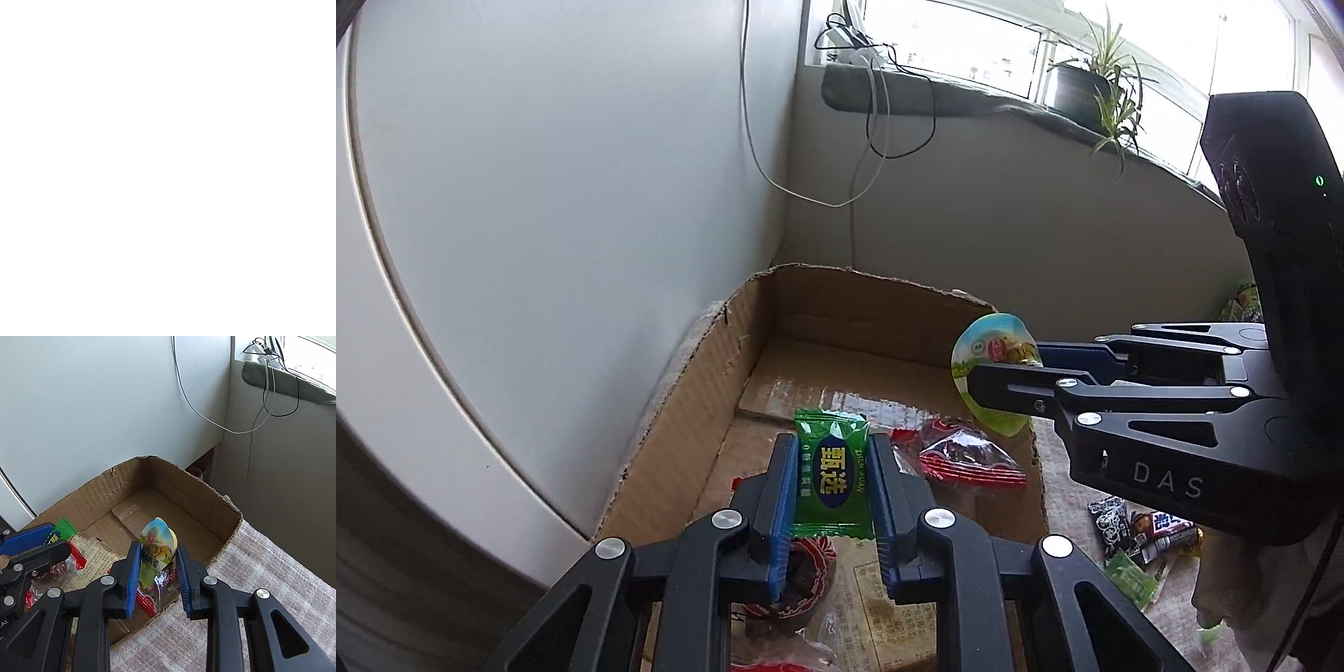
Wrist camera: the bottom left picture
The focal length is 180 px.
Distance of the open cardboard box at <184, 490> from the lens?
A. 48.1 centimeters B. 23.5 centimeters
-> B.
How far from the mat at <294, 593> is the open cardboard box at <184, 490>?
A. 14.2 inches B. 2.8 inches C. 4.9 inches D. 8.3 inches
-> D.
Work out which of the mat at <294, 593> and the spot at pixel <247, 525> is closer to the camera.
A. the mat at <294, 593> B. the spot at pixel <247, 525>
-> A.
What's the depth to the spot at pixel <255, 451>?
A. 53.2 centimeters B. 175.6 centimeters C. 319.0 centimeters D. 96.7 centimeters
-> A.
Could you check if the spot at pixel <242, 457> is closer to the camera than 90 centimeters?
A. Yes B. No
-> A.
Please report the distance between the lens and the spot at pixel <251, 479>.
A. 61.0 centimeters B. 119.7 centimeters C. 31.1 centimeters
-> A.
